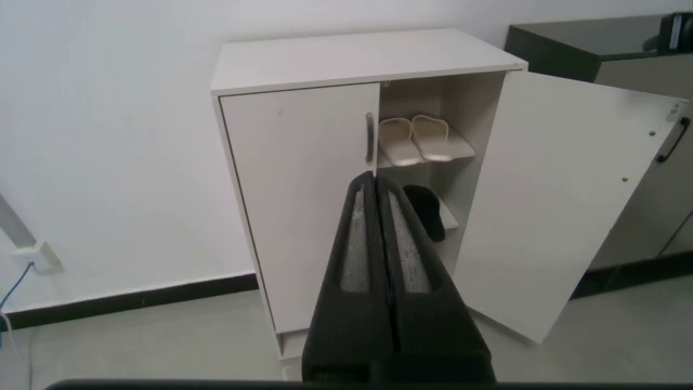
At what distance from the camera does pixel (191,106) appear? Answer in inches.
34.3 inches
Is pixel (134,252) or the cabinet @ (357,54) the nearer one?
The cabinet @ (357,54)
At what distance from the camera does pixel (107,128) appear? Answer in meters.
0.860 meters
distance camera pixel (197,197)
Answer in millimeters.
1023 millimeters
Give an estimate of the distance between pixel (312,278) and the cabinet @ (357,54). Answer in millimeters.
528 millimeters
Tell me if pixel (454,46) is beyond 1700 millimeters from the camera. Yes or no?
No
